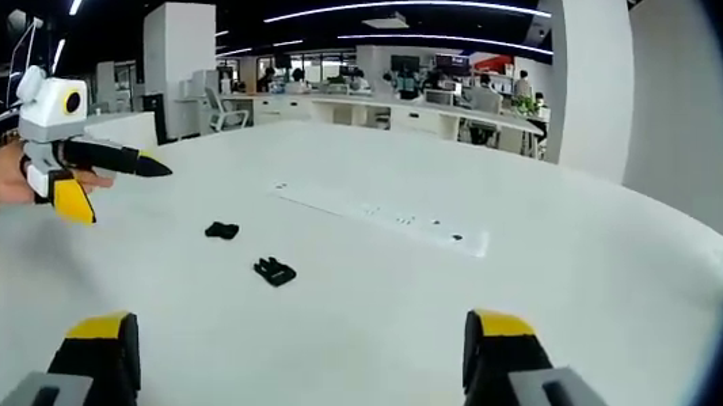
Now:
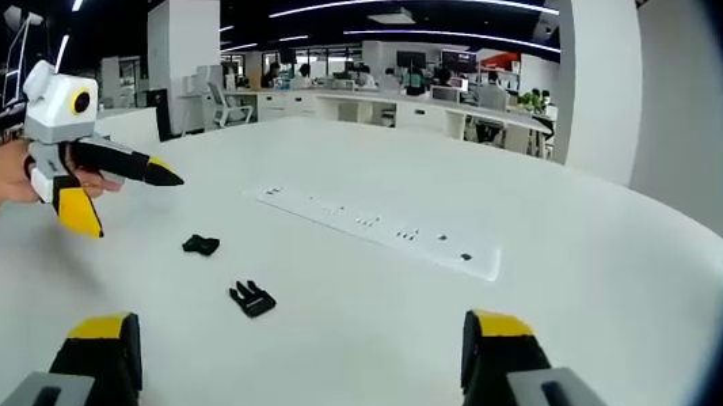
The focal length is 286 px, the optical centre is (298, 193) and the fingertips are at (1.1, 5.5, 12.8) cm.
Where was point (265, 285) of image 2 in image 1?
[285, 261]
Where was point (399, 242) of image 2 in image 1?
[398, 226]
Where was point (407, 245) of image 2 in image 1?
[405, 228]
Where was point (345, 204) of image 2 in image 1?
[349, 196]
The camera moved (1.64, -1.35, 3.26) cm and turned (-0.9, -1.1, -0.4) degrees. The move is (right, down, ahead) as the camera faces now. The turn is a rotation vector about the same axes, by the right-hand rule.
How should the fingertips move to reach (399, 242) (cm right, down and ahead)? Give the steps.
Same point in image 1: (398, 226)
Lens distortion: small
Without the rotation = (398, 226) rotated by (0.9, 1.1, 0.4) degrees = (404, 222)
Shift in y = 222 - 242 = -20 px
Pixels from centre = 222 - 193 = 29 px
Depth = (focal length × move down - pixels from centre × move ahead) / shift = (286 × (-1.35) - 29 × 3.26) / (-20) = (-386.1 - 94.54) / (-20) = -480.64 / (-20) = 24.0 cm
Right of the camera ≈ 8.9 cm
Down from the camera ≈ 4.3 cm
From the fingertips = (right, down, depth) - fingertips = (8.9, 4.3, 24.0) - (1.1, 5.5, 12.8) = (7.8, -1.2, 11.2) cm
Is that point where the fingertips would close? no
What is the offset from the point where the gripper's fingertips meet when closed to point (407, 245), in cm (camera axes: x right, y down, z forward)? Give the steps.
Same point in image 1: (405, 228)
Lens distortion: small
Without the rotation = (405, 228) rotated by (0.9, 1.1, 0.4) degrees = (411, 224)
Shift in y = 224 - 245 = -21 px
Pixels from centre = 224 - 193 = 31 px
Depth = (focal length × move down - pixels from centre × move ahead) / shift = (286 × (-1.35) - 31 × 3.26) / (-21) = (-386.1 - 101.06) / (-21) = -487.16 / (-21) = 23.2 cm
Right of the camera ≈ 9.4 cm
Down from the camera ≈ 4.5 cm
From the fingertips = (right, down, depth) - fingertips = (9.4, 4.5, 23.2) - (1.1, 5.5, 12.8) = (8.3, -1.0, 10.4) cm
Is that point where the fingertips would close? no
